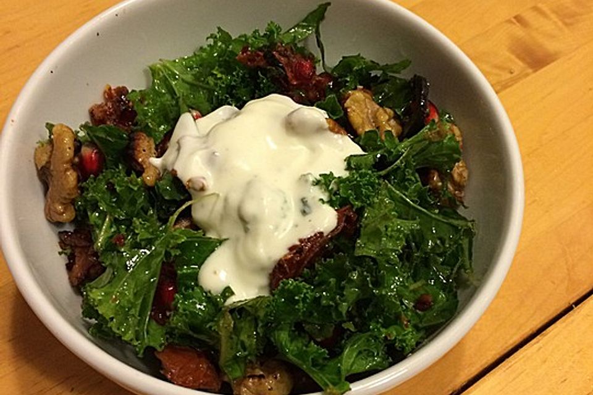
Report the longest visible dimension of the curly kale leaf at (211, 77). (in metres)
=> Approx. 0.070 metres.
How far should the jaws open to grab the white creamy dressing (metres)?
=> Approx. 0.060 metres.
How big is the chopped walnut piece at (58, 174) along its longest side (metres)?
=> Approx. 0.028 metres.
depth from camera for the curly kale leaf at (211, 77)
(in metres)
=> Approx. 0.335 metres.
